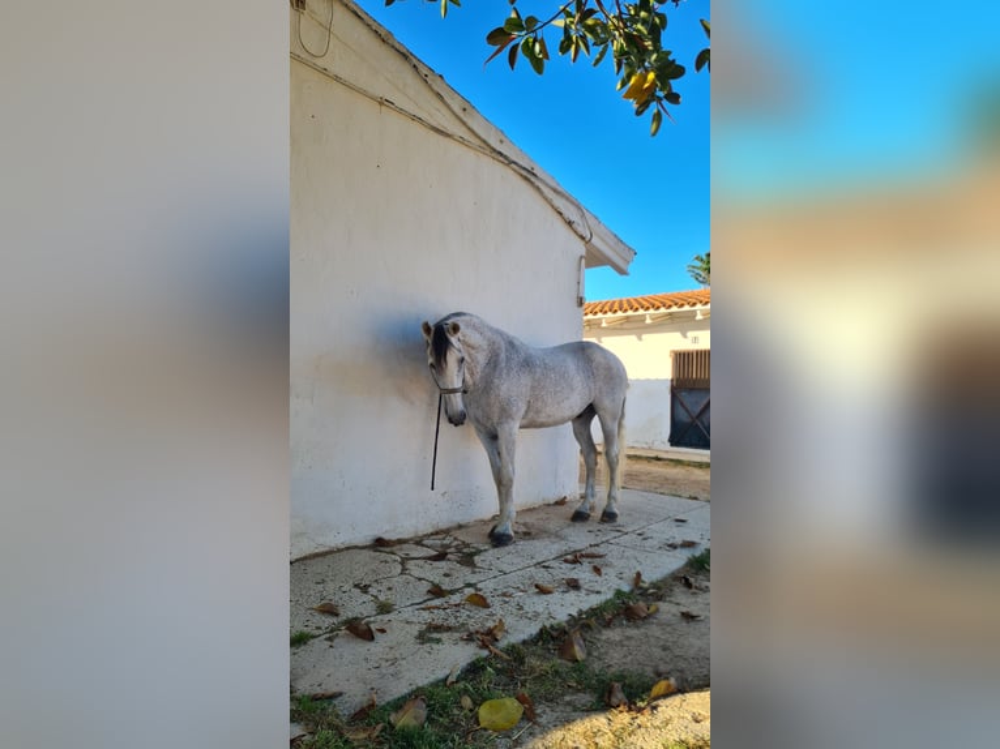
the lead rope depth	15.0 feet.
